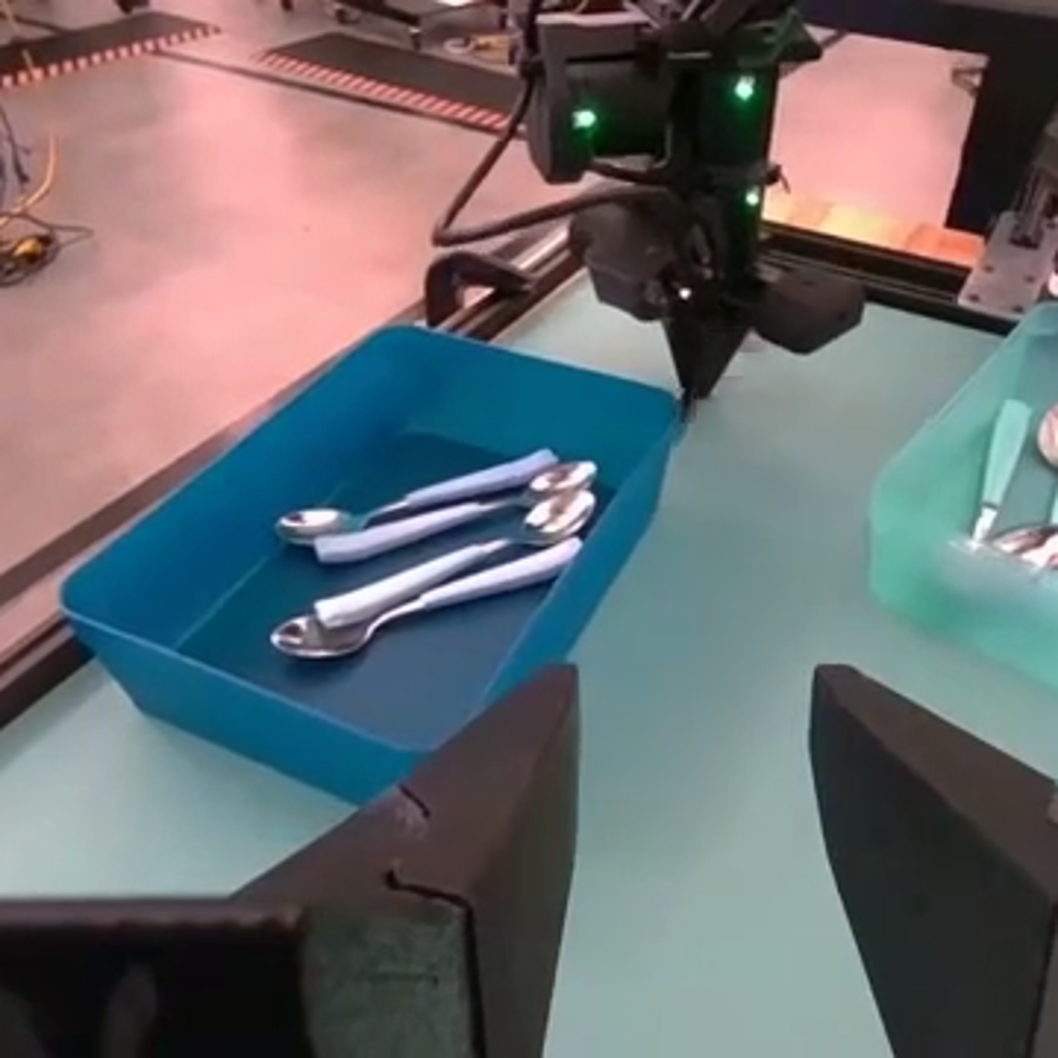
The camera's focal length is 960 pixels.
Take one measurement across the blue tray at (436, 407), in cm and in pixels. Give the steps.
Real span ≈ 27.0 cm
Edge pixels: (181, 724), (612, 379)
Span in the image = sqrt((612 - 181)^2 + (724 - 379)^2) = 552 px
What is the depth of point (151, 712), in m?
0.415
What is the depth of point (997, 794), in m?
0.073
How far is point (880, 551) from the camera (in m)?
0.473
